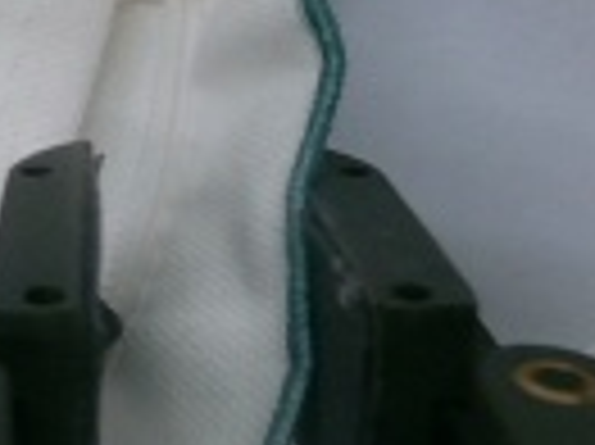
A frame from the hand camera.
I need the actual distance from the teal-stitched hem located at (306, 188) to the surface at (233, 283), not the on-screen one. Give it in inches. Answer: Approx. 0.5in.
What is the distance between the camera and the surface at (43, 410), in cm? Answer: Approx. 7.6cm.
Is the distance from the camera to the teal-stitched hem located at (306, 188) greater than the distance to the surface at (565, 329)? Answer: No.
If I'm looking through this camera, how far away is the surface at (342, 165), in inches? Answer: Approx. 4.5in.
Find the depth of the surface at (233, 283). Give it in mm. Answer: Approx. 104mm.
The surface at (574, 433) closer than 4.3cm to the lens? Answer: No.
